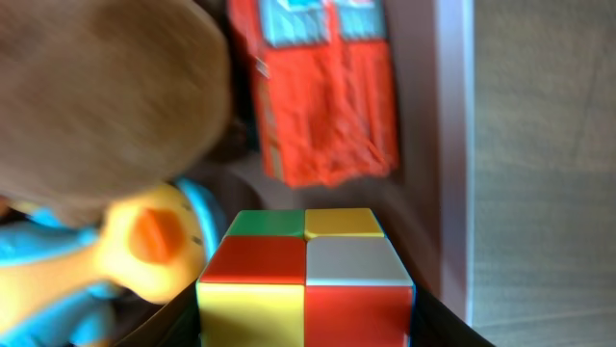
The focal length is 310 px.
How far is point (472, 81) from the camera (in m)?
0.20
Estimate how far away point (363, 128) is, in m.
0.11
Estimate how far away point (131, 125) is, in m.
0.12
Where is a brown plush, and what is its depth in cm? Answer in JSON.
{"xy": [116, 97], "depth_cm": 11.3}
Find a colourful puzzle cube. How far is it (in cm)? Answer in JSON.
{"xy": [294, 292], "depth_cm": 7.3}
